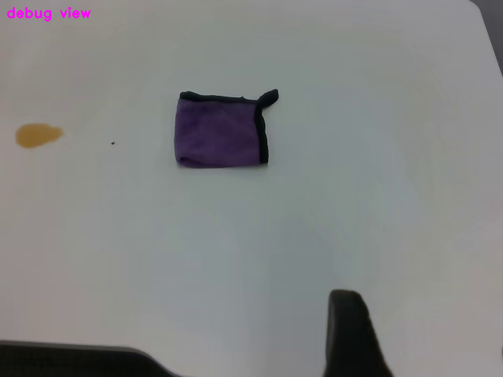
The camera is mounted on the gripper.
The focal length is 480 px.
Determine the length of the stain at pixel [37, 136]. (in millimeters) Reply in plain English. Around 58 mm, longest side.
